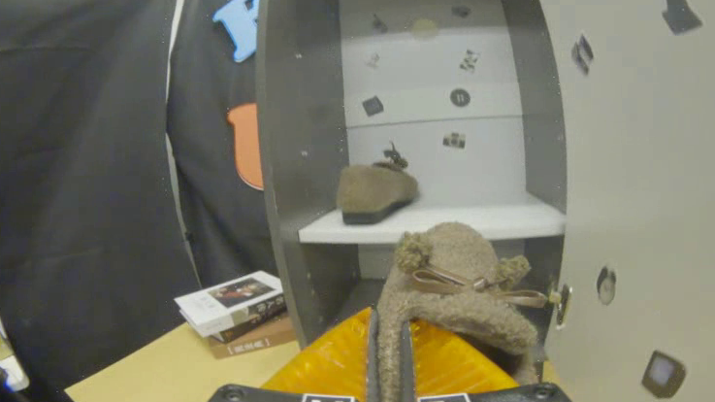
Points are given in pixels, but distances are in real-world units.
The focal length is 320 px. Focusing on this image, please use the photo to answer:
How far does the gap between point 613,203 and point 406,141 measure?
0.444 meters

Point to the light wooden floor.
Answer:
(161, 397)

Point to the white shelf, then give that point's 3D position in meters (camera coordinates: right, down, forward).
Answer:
(509, 221), at (0.184, 0.030, 0.353)

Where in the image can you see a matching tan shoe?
(373, 191)

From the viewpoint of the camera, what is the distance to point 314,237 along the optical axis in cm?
40.3

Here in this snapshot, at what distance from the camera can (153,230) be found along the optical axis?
3.119 feet

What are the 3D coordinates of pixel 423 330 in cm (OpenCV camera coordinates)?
(2.7, 6.3, 12.2)

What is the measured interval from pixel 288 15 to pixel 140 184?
34.28 inches

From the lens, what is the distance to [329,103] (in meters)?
0.539

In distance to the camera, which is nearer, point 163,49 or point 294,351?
point 294,351

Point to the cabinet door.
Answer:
(684,203)

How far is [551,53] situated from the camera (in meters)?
0.297

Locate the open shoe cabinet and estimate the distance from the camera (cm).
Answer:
(306, 124), 45.7 cm

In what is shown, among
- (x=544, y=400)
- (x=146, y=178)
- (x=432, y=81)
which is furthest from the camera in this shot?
(x=146, y=178)

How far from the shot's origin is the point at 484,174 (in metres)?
0.565

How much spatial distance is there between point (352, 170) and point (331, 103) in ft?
0.709

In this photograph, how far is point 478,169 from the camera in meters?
0.567

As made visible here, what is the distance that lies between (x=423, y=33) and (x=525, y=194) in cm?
42.2

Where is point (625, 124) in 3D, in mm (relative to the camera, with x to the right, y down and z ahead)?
(189, -62, 161)

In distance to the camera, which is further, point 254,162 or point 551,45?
point 254,162

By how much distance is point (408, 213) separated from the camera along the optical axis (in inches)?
19.28

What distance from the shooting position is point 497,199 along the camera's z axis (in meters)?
0.564
